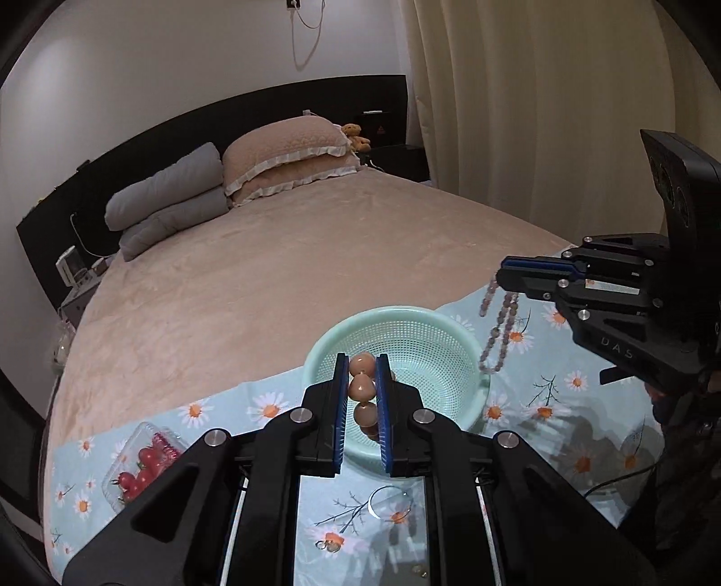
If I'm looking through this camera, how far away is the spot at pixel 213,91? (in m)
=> approx. 1.15m
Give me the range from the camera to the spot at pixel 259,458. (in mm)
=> approx. 55mm
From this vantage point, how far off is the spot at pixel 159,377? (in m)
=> approx. 0.40m
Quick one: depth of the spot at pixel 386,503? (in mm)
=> approx. 237mm
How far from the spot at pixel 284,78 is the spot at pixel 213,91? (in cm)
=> approx. 45cm
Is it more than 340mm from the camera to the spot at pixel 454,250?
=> yes
